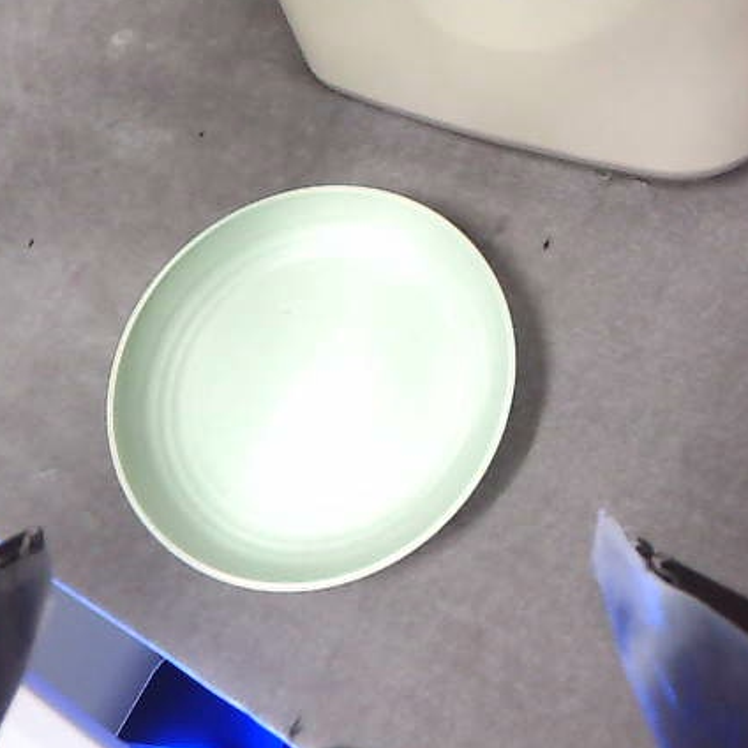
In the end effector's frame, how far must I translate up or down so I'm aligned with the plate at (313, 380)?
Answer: Move 5.9 centimeters down.
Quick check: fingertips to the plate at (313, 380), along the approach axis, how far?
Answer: Roughly 24.5 centimeters ahead of the tips.
